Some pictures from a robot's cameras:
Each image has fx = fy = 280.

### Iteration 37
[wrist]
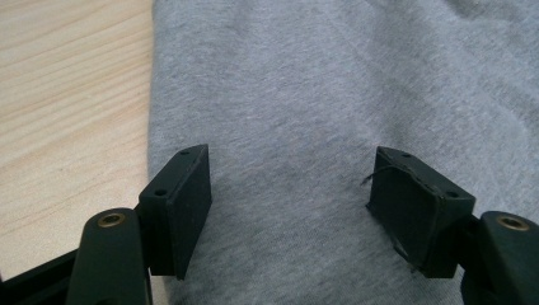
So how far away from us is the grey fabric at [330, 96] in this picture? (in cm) about 13.5 centimetres
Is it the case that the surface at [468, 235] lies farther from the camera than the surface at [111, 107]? no
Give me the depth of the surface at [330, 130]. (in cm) about 12.4 centimetres
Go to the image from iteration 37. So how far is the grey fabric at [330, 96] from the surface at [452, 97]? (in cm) about 5.7 centimetres

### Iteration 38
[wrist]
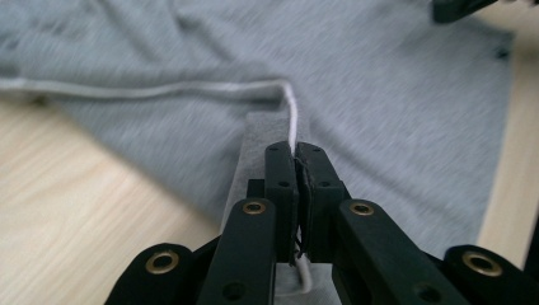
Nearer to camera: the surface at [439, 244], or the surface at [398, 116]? the surface at [439, 244]

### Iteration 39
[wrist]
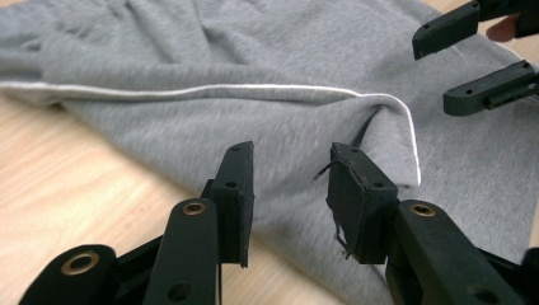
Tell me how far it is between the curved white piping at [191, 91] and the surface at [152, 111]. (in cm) about 2.8 centimetres
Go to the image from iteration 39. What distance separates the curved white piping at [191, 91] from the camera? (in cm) about 17.9 centimetres

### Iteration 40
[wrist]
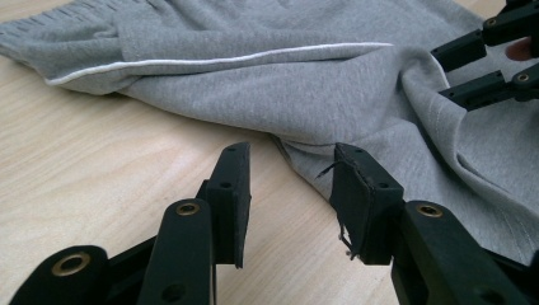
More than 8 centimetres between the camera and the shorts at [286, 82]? yes

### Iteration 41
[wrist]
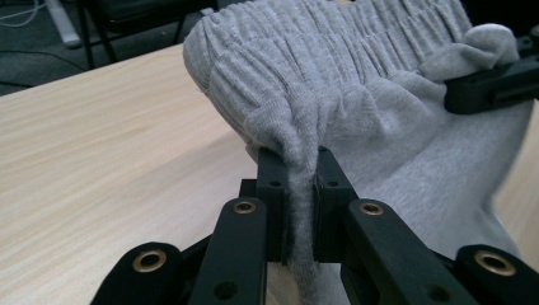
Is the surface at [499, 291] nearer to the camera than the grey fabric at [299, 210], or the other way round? the surface at [499, 291]
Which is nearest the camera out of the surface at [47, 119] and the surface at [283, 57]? the surface at [283, 57]

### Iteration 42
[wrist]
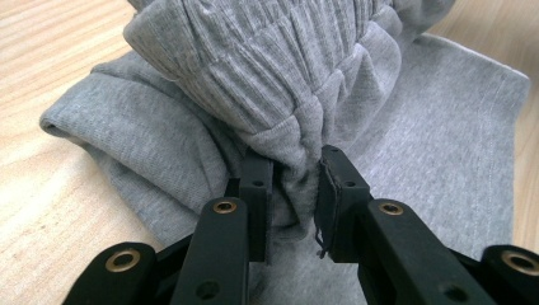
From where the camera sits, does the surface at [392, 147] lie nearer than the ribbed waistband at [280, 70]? no
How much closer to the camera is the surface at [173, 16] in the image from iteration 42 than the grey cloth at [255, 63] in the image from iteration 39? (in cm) 14.0 centimetres
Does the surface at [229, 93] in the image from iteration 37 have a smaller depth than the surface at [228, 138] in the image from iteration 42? no
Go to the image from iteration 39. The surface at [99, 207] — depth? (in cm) about 15.0 centimetres
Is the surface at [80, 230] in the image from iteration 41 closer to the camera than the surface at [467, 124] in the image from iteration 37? no
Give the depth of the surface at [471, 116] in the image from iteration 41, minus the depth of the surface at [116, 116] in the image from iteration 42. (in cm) 4.8 centimetres
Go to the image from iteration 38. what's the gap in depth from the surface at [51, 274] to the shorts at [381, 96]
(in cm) about 8.3 centimetres
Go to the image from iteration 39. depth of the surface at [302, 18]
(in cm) about 24.4 centimetres
